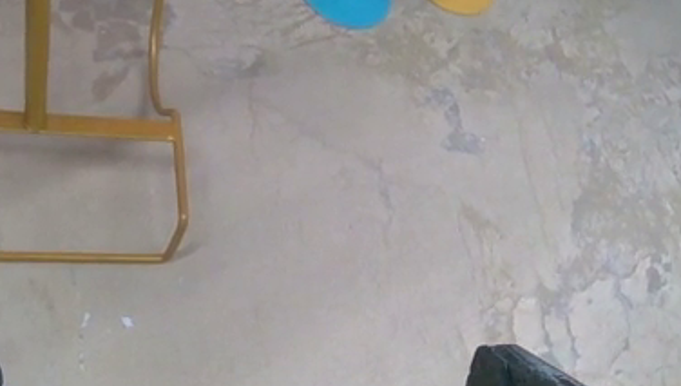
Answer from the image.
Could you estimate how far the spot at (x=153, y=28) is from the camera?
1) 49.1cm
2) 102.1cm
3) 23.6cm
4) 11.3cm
1
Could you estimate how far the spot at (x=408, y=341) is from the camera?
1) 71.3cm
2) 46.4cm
2
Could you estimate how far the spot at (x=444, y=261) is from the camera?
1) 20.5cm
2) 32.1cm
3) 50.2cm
3
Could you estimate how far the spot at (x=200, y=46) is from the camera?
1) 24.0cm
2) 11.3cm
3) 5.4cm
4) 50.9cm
4
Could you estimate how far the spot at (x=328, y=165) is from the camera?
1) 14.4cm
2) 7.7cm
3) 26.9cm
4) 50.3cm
4
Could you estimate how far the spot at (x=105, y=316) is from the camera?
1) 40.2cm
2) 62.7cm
1
